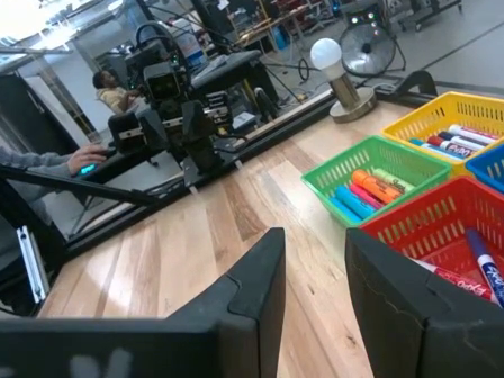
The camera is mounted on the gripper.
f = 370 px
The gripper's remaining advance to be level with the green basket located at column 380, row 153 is 0.344 meters.
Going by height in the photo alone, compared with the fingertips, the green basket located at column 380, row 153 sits higher.
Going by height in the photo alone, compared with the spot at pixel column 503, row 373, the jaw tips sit higher.
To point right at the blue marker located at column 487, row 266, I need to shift 0.148 meters right and 0.105 meters down.
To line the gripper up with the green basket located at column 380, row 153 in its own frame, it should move 0.115 meters right and 0.077 meters down.
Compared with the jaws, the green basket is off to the right.
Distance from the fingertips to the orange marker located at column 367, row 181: 0.334 meters.
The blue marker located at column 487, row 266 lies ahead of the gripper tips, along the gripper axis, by 0.141 meters.
